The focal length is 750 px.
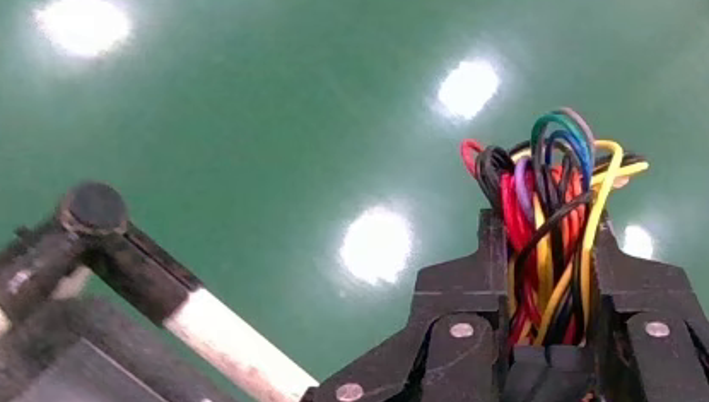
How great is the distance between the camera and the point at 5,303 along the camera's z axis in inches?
14.60

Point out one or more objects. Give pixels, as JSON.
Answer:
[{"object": "wires", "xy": [547, 197]}]

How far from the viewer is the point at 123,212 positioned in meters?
0.41

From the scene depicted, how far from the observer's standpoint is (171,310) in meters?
0.41

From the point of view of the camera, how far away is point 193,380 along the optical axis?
0.47 metres

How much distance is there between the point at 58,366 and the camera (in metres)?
0.44

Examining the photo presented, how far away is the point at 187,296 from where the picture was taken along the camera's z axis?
410 millimetres
